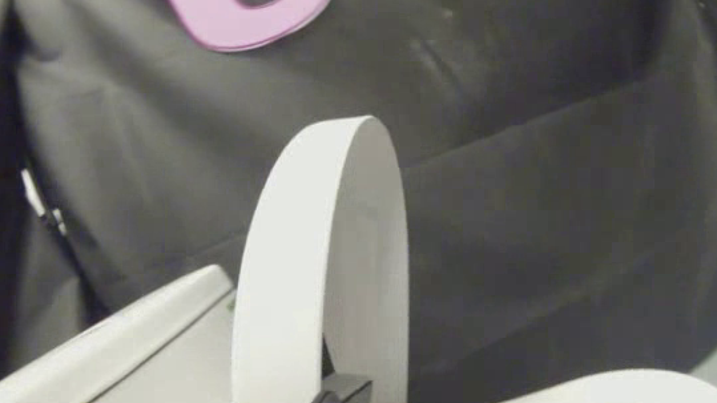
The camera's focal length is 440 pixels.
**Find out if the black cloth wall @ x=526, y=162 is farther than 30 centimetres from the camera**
yes

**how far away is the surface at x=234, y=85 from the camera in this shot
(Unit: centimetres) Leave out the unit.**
67.7

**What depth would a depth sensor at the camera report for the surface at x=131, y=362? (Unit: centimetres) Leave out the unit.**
25.5

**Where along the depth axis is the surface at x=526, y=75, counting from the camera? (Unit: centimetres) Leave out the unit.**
70.1

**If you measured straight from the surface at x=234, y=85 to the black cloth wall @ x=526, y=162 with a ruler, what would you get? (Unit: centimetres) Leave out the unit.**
50.5

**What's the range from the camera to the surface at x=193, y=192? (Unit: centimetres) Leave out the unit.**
66.8

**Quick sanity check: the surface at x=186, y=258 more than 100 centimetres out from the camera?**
no

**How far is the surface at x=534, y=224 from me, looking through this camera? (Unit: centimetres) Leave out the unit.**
71.3

